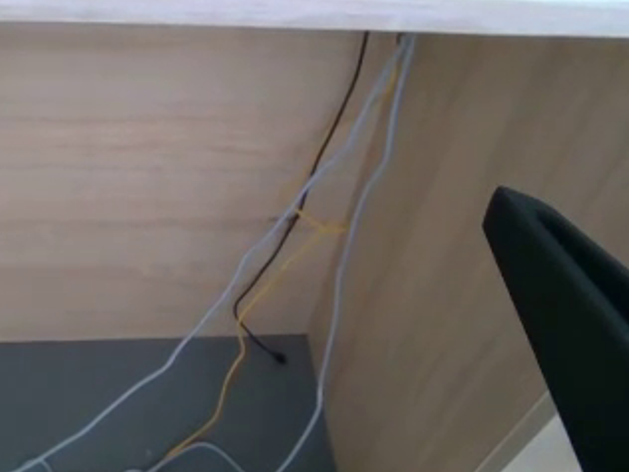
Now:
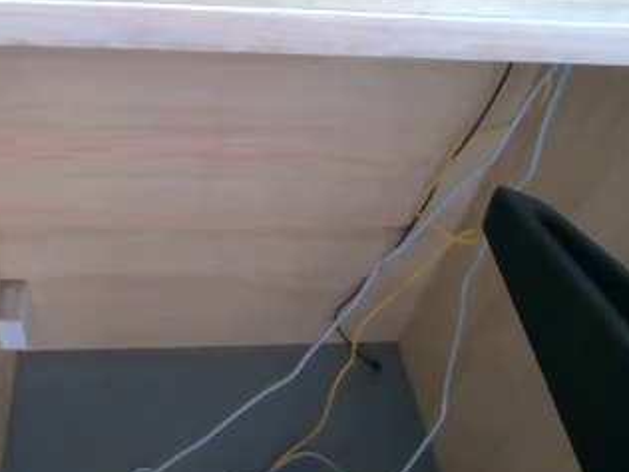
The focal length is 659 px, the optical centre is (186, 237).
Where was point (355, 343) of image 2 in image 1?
[254, 336]
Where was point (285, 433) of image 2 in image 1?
[180, 424]
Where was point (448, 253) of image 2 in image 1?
[337, 244]
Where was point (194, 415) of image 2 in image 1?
[89, 406]
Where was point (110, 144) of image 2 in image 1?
out of view
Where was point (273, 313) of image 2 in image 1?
[173, 305]
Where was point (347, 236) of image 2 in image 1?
[232, 226]
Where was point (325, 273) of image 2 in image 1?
[218, 265]
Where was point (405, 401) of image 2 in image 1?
[305, 393]
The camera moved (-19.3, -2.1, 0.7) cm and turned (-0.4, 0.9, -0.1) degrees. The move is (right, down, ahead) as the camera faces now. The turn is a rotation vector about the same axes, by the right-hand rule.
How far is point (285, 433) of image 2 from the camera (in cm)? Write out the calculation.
Same point in image 1: (180, 424)
Lens distortion: small
Corrected for the turn = (180, 424) rotated by (0.4, -0.9, 0.1) degrees = (169, 419)
Parallax in x = 169 - 285 = -116 px
Pixels from centre = 169 - 186 = -17 px
Depth = (focal length × move right - pixels from centre × move ahead) / parallax = (659 × (-19.3) - (-17) × 0.7) / (-116) = (-12718.7 - (-11.9)) / (-116) = -12706.8 / (-116) = 109.5 cm
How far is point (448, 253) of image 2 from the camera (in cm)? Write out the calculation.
Same point in image 1: (337, 244)
Lens distortion: small
Corrected for the turn = (337, 244) rotated by (0.4, -0.9, 0.1) degrees = (326, 240)
Parallax in x = 326 - 448 = -122 px
Pixels from centre = 326 - 186 = 140 px
Depth = (focal length × move right - pixels from centre × move ahead) / parallax = (659 × (-19.3) - 140 × 0.7) / (-122) = (-12718.7 - 98) / (-122) = -12816.7 / (-122) = 105.1 cm
